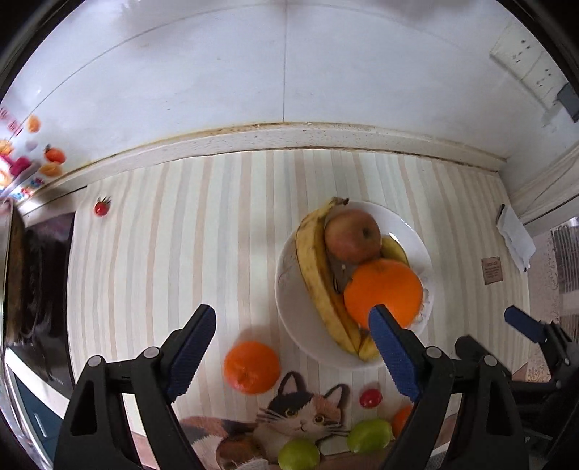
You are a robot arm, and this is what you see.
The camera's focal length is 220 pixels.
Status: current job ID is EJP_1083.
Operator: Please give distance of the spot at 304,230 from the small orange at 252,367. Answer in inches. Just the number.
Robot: 6
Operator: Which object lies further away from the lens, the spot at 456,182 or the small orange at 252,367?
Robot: spot at 456,182
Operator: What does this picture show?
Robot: It shows a white bowl of fruit on a striped table, with more fruit scattered nearby and black robot gripper parts in the foreground.
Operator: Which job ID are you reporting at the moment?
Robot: The current job ID is EJP_1083.
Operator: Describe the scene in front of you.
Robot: I'm looking down at a striped, light-coloured tabletop against a white wall, with a white bowl of fruit that includes a banana and an orange. Another orange sits outside the bowl, and nearer to me there is a picture of a cat with more fruit around it. Black gripper parts reach in from the bottom and right of the view.
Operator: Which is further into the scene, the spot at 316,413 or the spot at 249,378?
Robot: spot at 316,413
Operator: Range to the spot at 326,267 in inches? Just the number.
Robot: 9
